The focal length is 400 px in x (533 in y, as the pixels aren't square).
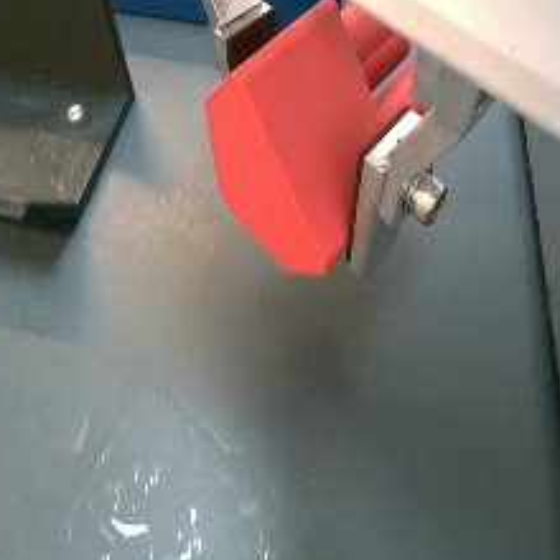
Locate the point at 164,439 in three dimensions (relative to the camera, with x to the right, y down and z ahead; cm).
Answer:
(-5.0, 5.2, 17.5)

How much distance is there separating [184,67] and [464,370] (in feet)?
0.75

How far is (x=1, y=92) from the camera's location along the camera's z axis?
0.25 metres

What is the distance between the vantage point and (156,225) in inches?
8.66

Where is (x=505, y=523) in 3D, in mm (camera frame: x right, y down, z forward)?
(92, 74, 161)

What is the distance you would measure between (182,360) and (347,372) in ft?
0.26

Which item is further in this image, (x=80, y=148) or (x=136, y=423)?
(x=80, y=148)

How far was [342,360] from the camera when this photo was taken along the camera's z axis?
0.620ft

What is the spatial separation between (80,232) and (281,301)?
0.377 feet

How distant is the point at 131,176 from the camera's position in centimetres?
23.4

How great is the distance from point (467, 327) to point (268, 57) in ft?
0.46

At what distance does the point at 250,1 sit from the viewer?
0.14m

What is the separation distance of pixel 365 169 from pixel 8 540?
172mm

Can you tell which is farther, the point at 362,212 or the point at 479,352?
the point at 479,352

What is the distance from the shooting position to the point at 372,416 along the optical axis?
17.8cm

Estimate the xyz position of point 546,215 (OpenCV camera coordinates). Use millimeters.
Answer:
(144, -26, 210)

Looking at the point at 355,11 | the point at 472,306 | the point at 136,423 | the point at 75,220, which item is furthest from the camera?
the point at 75,220

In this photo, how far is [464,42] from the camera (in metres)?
0.07

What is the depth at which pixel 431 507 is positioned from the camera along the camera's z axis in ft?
0.54

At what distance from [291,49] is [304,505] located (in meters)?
0.13

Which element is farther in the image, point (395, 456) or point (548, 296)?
point (548, 296)

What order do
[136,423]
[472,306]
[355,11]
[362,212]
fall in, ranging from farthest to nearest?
1. [472,306]
2. [136,423]
3. [355,11]
4. [362,212]

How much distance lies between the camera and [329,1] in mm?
127
